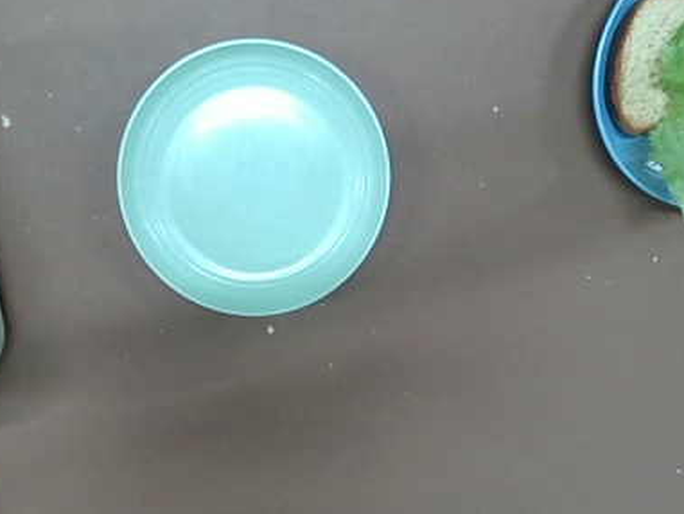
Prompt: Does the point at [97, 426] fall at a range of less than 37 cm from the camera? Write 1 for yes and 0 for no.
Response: 0

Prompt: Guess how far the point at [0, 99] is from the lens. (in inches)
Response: 19.5 in

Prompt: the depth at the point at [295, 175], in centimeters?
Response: 52.8 cm

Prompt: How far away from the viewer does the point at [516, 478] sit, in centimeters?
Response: 60.2 cm

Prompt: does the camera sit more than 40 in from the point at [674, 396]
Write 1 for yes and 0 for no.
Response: 0

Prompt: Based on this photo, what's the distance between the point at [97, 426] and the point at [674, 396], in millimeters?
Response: 483 mm

